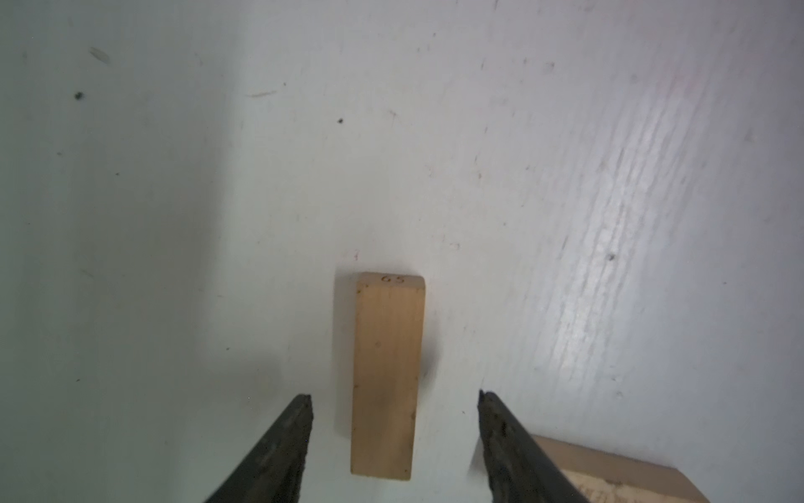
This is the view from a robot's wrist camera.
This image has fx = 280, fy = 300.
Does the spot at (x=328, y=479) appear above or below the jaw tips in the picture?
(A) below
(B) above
(A)
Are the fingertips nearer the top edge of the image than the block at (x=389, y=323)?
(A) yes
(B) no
(B)
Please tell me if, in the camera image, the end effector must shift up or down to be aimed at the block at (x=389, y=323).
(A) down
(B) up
(B)
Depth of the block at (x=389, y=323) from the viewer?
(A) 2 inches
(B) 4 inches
(B)
